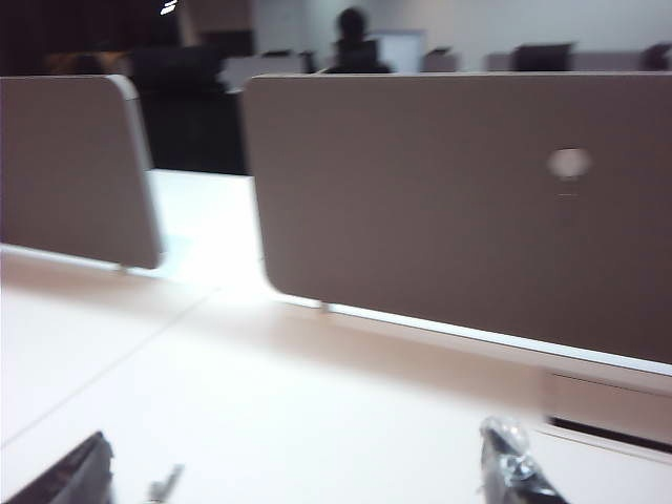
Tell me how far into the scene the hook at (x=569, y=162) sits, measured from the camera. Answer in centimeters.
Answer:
52.1cm
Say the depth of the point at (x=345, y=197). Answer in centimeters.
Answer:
64.2cm
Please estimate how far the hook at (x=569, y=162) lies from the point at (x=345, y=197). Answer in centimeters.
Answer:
27.1cm
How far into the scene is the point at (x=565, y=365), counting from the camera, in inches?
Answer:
23.5in
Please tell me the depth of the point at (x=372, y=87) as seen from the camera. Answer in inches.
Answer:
22.6in
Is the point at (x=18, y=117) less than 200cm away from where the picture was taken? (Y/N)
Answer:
Y
